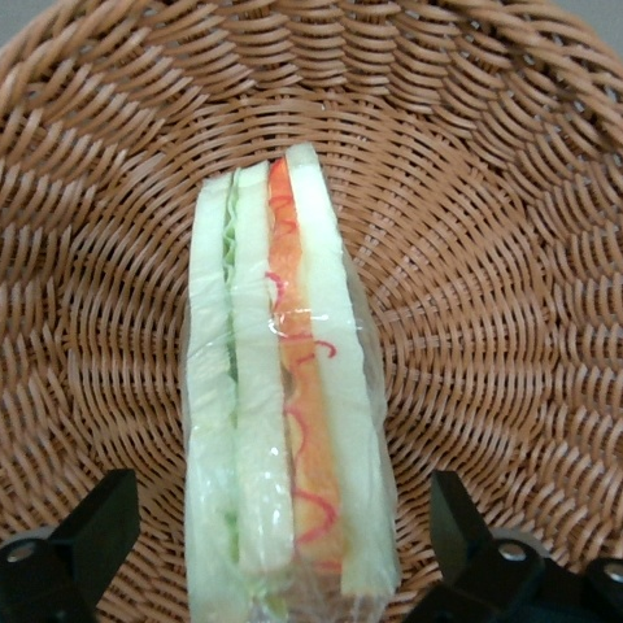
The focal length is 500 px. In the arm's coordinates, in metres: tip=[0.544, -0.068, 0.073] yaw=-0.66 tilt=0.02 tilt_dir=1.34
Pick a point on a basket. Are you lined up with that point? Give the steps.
Basket: pixel (528, 287)
Where the gripper would land: (288, 479)
Error right in the picture ≈ 0.099 m
Error up in the picture ≈ 0.057 m
Picture right, in the arm's axes = (cos(yaw), sin(yaw)) = (cos(-0.66), sin(-0.66)) = (0.790, -0.613)
Picture up, in the arm's axes = (-sin(yaw), cos(yaw)) = (0.613, 0.790)
Move = error right × picture right + error up × picture up = 0.099 × (0.790, -0.613) + 0.057 × (0.613, 0.790) = (0.113, -0.016) m
Goal = tip + move = (0.544, -0.068) + (0.113, -0.016) = (0.657, -0.084) m
Length of the move = √(0.113² + (-0.016)²) = 0.114 m
Lined up (within 0.02 m)? 0.114 ≥ 0.02, so no
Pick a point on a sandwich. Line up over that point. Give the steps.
Sandwich: pixel (283, 390)
Where the gripper would land: (288, 479)
Error right in the picture ≈ 0.002 m
Error up in the picture ≈ 0.040 m
Picture right, in the arm's axes = (cos(yaw), sin(yaw)) = (cos(-0.66), sin(-0.66)) = (0.790, -0.613)
Picture up, in the arm's axes = (-sin(yaw), cos(yaw)) = (0.613, 0.790)
Move = error right × picture right + error up × picture up = 0.002 × (0.790, -0.613) + 0.040 × (0.613, 0.790) = (0.026, 0.030) m
Goal = tip + move = (0.544, -0.068) + (0.026, 0.030) = (0.570, -0.038) m
Length of the move = √(0.026² + 0.030²) = 0.040 m
Already lined up (within 0.02 m)? 0.040 ≥ 0.02, so no
